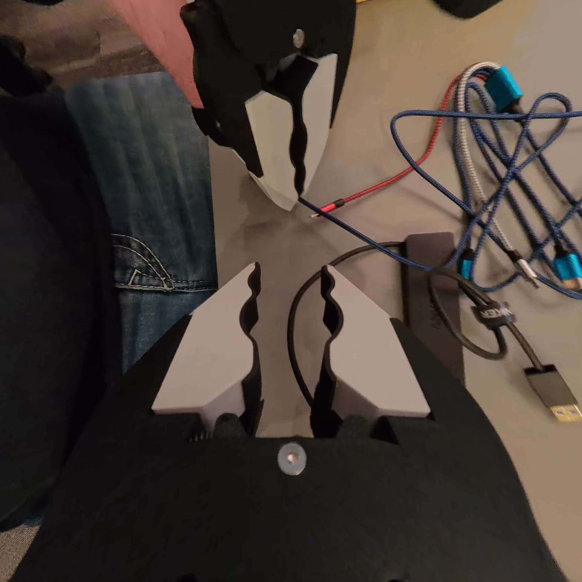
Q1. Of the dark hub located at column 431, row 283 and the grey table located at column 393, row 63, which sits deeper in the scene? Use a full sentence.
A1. Depth comparison of the dark hub located at column 431, row 283 and the grey table located at column 393, row 63: the farther is the grey table.

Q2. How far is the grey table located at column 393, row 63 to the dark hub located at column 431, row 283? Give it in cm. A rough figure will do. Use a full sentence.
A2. distance from the grey table located at column 393, row 63 to the dark hub located at column 431, row 283 is roughly 20 cm

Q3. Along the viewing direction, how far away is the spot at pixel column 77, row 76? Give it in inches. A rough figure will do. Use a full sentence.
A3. The z-distance from the camera to the spot at pixel column 77, row 76 is 48 in.

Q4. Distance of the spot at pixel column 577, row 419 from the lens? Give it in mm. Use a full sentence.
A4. The z-distance from the camera to the spot at pixel column 577, row 419 is 153 mm.

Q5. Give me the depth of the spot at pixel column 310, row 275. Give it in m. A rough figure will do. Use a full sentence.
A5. The z-distance from the camera to the spot at pixel column 310, row 275 is 0.20 m.

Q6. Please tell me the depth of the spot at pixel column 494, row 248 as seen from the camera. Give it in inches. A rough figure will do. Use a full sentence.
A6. Relative to the camera, the spot at pixel column 494, row 248 sits at a depth of 7 in.

